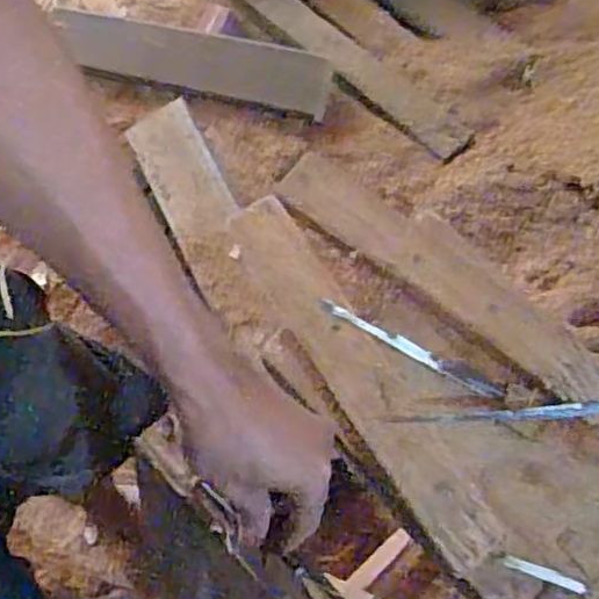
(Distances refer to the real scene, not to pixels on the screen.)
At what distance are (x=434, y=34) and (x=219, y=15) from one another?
1.396ft

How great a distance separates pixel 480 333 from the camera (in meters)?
0.447

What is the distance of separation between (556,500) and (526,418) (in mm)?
50

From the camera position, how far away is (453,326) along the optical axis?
0.450 m

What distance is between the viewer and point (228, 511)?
0.485 m

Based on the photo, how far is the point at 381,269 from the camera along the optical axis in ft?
1.498

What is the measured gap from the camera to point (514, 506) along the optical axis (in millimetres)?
430

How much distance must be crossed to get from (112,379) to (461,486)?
0.784 feet

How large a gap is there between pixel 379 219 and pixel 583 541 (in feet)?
0.720

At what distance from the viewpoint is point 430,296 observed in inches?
17.83

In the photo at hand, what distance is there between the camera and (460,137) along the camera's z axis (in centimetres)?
130.6

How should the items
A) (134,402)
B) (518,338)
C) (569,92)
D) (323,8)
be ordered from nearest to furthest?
1. (518,338)
2. (134,402)
3. (569,92)
4. (323,8)

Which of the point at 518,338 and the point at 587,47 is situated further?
the point at 587,47

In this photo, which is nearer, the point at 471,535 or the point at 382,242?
the point at 471,535

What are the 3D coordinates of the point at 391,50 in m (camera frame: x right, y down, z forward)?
(0.177, -0.478, 1.452)

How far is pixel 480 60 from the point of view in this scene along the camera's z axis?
4.646ft

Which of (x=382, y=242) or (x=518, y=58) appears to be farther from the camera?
(x=518, y=58)

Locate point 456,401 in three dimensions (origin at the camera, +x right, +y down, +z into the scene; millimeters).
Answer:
(92, 59, 438)

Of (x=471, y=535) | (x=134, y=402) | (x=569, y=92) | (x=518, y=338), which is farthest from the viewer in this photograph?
(x=569, y=92)

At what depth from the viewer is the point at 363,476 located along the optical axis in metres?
0.432

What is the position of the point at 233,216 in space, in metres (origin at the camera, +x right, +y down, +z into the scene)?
(-0.041, -0.052, 0.465)

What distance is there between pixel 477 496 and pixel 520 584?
0.181 ft

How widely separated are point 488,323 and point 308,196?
133mm
